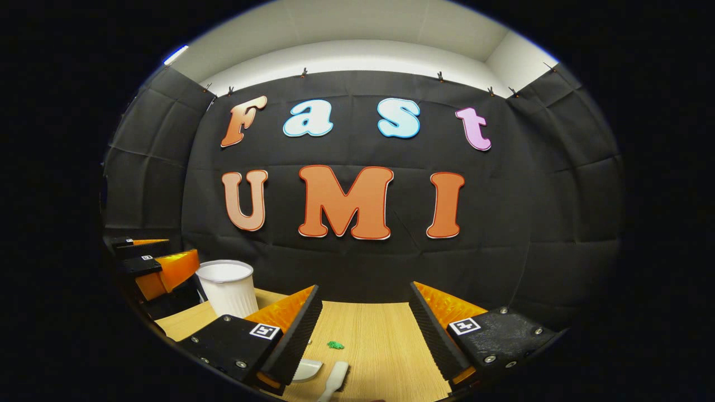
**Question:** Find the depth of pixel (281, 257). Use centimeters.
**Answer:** 61.1

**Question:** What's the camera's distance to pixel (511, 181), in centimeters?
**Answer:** 56.1

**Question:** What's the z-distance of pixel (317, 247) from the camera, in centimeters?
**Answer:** 59.6

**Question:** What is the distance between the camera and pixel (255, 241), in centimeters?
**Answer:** 61.7

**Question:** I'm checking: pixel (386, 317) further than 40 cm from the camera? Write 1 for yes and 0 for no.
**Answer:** 1

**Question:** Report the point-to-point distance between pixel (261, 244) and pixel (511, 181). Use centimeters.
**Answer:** 109.4

